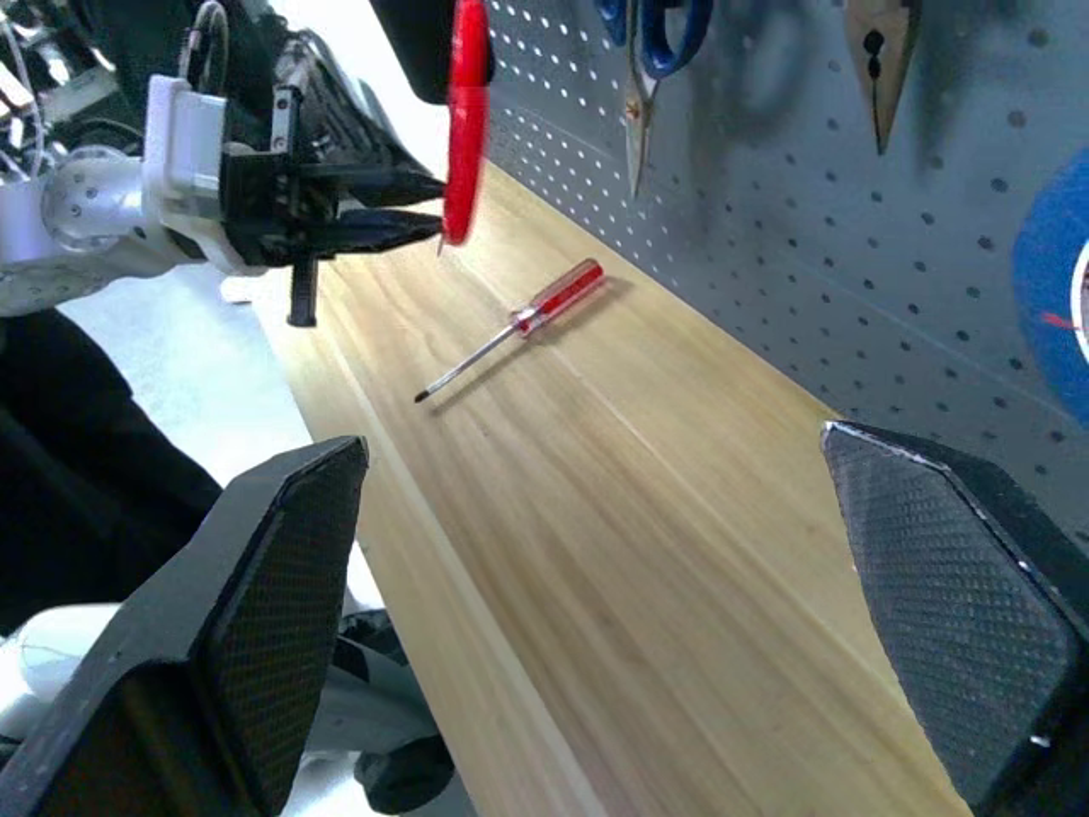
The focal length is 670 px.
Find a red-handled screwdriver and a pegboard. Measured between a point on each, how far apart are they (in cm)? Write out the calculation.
Red-handled screwdriver: at (581, 281), depth ≈ 53.5 cm
Pegboard: at (856, 264), depth ≈ 33.2 cm
Gap across the image ≈ 12.7 cm
Depth gap = 53.5 - 33.2 = 20.3 cm
Total distance = √(gap across the image² + depth gap²) = √(12.7² + 20.3²) = 23.9 cm
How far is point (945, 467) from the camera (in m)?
0.07
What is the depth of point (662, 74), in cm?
31.1
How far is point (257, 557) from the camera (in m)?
0.07
